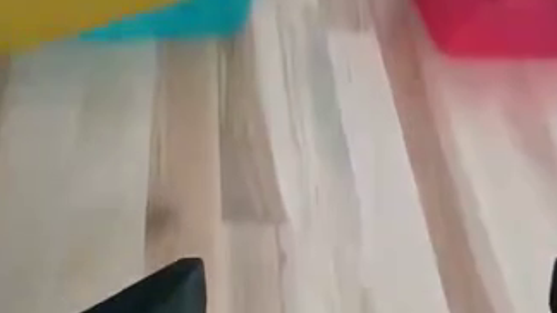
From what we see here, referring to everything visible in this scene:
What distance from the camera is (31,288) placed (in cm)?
29.1

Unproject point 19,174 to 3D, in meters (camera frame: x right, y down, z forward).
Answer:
(-0.147, 0.011, 0.331)

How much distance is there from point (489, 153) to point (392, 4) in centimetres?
17.1

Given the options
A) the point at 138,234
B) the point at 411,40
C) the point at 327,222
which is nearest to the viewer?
the point at 138,234

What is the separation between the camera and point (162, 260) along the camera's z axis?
0.312 metres

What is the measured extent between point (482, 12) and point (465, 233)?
0.179 m

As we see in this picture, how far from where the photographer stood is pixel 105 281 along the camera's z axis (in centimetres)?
30.0

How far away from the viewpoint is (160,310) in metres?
0.084

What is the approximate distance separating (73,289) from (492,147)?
0.301 m

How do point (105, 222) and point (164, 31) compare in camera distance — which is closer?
point (105, 222)

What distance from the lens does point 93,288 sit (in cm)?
29.6

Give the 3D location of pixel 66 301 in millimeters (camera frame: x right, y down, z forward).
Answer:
(-108, 74, 289)

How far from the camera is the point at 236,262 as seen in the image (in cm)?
31.9

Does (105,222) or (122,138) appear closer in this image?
(105,222)

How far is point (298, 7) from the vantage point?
1.542 feet

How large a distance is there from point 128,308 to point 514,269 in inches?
12.59

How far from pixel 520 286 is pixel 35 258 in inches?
11.19

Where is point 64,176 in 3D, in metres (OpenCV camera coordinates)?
(-0.124, 0.012, 0.335)

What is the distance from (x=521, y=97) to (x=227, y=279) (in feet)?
0.963

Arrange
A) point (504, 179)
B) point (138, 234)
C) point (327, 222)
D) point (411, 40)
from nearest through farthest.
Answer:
point (138, 234) → point (327, 222) → point (504, 179) → point (411, 40)

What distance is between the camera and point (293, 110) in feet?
1.305

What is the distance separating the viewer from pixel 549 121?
17.28 inches

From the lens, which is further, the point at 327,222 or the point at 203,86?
the point at 203,86
